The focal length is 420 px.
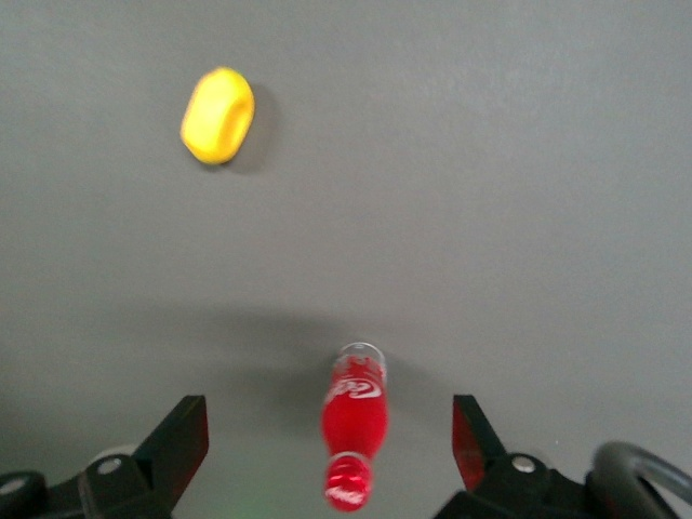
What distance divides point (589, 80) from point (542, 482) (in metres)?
0.398

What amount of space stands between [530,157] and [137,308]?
416mm

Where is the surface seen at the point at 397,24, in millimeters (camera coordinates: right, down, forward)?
(42, -212, 372)

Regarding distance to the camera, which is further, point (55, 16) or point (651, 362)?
point (651, 362)

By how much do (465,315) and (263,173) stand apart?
243mm

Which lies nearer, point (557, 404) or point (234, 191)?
point (234, 191)

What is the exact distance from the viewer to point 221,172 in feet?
1.312

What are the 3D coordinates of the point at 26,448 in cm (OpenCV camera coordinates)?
(-36.0, 20.9, 45.8)

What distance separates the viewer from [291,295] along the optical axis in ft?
1.376

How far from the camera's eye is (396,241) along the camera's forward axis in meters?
0.407

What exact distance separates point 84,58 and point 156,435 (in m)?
0.409

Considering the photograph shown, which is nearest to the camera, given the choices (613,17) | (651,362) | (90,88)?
(613,17)

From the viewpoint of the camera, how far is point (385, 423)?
11.90 inches

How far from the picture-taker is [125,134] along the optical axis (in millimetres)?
397

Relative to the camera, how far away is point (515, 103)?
0.381 metres

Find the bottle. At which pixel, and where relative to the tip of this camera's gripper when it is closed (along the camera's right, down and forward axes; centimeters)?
[354,441], offset (1.2, 6.6, 11.8)

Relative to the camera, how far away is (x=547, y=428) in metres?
0.437

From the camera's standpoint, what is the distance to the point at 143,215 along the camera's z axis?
1.344 ft
